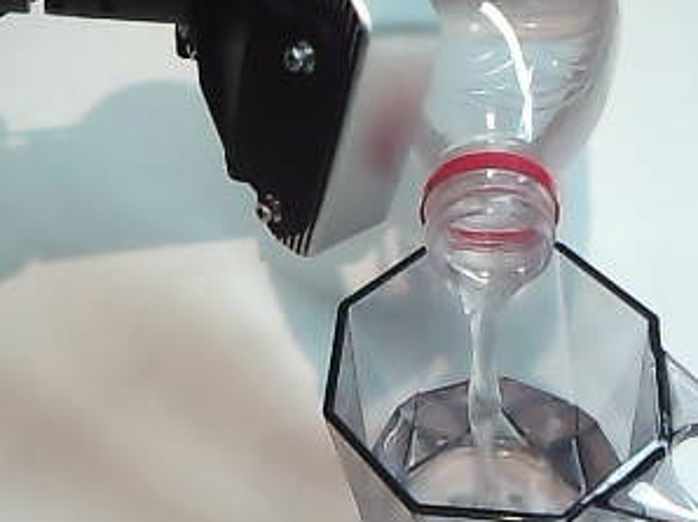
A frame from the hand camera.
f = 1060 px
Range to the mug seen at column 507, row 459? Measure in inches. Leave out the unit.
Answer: 13.5
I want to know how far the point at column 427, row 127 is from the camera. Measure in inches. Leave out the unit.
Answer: 10.2
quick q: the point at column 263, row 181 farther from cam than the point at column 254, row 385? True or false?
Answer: False
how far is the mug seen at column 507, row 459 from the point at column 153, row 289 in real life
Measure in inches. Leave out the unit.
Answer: 6.0
